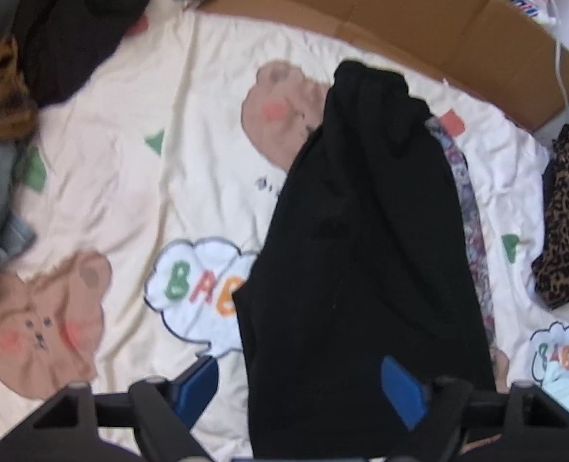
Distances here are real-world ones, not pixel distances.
Prompt: How much is the distance from the spot at (481, 7) to the spot at (347, 73)? Answer in a sentence.
Response: The spot at (347, 73) lies at a distance from the spot at (481, 7) of about 294 mm.

Prompt: What depth does the camera see the spot at (538, 295) at? Answer in a sentence.
Response: The range from the camera to the spot at (538, 295) is 464 mm.

Prompt: Distance from the spot at (9, 197) to the spot at (538, 295)? Answer in a sentence.
Response: A straight line from the spot at (538, 295) to the spot at (9, 197) would be 797 mm long.

Prompt: How far into the scene is the spot at (347, 73), counting from the camera? Answer in a sentence.
Response: The camera is separated from the spot at (347, 73) by 509 mm.

